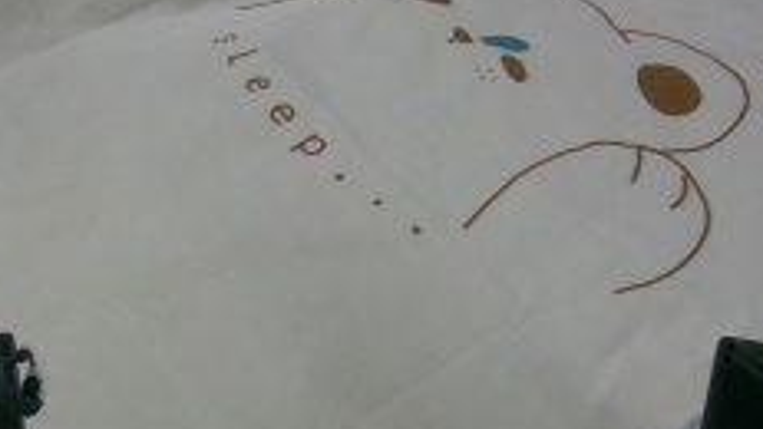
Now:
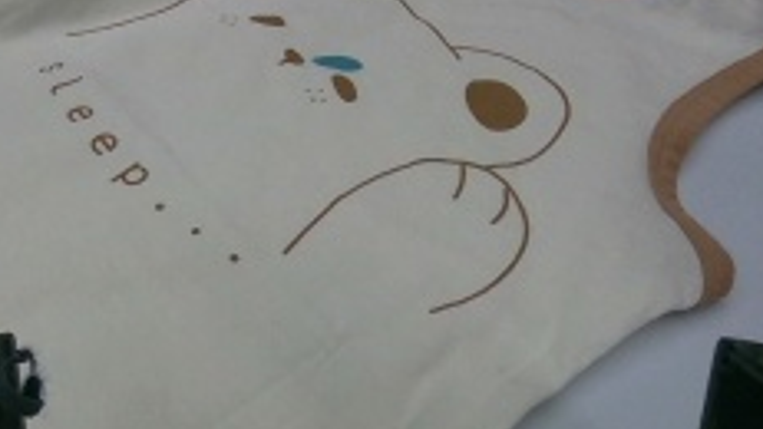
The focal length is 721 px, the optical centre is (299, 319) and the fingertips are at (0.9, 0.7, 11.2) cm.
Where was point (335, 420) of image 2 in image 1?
[527, 392]
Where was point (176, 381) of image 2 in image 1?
[367, 346]
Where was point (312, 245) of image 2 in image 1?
[491, 221]
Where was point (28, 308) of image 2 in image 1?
[220, 268]
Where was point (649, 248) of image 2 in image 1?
out of view
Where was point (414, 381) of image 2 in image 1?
[603, 358]
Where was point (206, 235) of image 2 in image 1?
[387, 207]
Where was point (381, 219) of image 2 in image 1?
[559, 199]
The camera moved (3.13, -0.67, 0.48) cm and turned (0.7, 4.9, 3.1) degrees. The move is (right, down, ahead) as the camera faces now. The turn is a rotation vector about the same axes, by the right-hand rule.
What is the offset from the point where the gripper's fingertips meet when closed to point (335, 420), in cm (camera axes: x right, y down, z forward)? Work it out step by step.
In image 1: (527, 392)
Lens distortion: small
With the camera's turn undone = (527, 392) rotated by (-0.7, -4.9, -3.1) degrees = (465, 389)
Disparity in x = 465 - 335 = 130 px
Pixels from centre = 465 - 299 = 166 px
Depth = (focal length × move right - pixels from centre × move ahead) / disparity = (721 × 3.13 - 166 × 0.48) / 130 = (2256.73 - 79.68) / 130 = 2177.05 / 130 = 16.7 cm
Right of the camera = (x - centre x) × depth / focal length = (335 - 299) × 16.7 / 721 = 0.8 cm
Down from the camera = (y - centre y) × depth / focal length = (420 - 319) × 16.7 / 721 = 2.3 cm
From the fingertips = (right, down, depth) - fingertips = (0.8, 2.3, 16.7) - (0.9, 0.7, 11.2) = (-0.1, 1.6, 5.5) cm
Would the fingertips close on that exact spot? no
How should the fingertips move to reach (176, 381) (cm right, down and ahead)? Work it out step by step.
In image 1: (367, 346)
Lens distortion: small
With the camera's turn undone = (367, 346) rotated by (-0.7, -4.9, -3.1) degrees = (307, 353)
Disparity in x = 307 - 176 = 131 px
Pixels from centre = 307 - 299 = 8 px
Depth = (focal length × move right - pixels from centre × move ahead) / disparity = (721 × 3.13 - 8 × 0.48) / 131 = (2256.73 - 3.84) / 131 = 2252.89 / 131 = 17.2 cm
Right of the camera = (x - centre x) × depth / focal length = (176 - 299) × 17.2 / 721 = -2.9 cm
Down from the camera = (y - centre y) × depth / focal length = (381 - 319) × 17.2 / 721 = 1.5 cm
From the fingertips = (right, down, depth) - fingertips = (-2.9, 1.5, 17.2) - (0.9, 0.7, 11.2) = (-3.8, 0.8, 6.0) cm
Would the fingertips close on that exact spot? no
